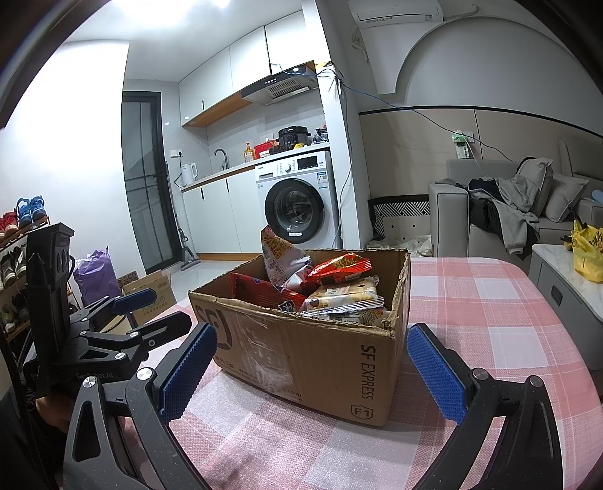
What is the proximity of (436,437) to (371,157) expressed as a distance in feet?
8.95

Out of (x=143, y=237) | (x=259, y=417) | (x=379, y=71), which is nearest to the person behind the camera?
(x=259, y=417)

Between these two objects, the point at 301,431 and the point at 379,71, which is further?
the point at 379,71

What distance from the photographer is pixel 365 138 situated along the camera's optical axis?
2.38 meters

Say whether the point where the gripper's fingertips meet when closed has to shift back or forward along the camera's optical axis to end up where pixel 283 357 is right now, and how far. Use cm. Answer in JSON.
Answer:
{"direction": "forward", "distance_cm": 6.8}

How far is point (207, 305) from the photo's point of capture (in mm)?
227

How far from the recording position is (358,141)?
6.985 feet

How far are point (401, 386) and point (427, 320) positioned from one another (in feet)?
0.47

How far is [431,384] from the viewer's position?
7.6 cm

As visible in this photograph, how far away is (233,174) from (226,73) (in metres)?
1.74

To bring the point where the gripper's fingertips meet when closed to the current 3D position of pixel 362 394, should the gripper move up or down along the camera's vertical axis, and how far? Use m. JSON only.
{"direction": "down", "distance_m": 0.077}

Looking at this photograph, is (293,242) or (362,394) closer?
(362,394)

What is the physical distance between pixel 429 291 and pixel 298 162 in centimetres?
177.0

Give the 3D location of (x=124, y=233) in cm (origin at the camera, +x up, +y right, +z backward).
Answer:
(24.5, -163.4, -151.7)

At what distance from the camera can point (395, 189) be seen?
2442 millimetres

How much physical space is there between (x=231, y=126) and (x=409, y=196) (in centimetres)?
279.5

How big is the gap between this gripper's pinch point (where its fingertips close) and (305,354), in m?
0.07

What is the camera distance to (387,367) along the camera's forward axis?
149 mm

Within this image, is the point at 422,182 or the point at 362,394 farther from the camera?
the point at 422,182

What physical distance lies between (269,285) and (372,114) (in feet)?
8.98

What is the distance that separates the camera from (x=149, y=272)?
2.59 metres

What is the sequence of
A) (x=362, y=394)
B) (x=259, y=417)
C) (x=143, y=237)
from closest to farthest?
(x=362, y=394)
(x=259, y=417)
(x=143, y=237)

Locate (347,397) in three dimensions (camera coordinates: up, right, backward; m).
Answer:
(-0.123, 0.032, -0.180)

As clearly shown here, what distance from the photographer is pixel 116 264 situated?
1.43m

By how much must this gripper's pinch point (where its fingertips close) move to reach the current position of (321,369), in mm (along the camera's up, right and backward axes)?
(-54, 7, -50)

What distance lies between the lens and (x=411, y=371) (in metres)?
0.24

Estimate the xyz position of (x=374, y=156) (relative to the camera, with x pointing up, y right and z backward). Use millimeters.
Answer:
(1206, 731, -2415)
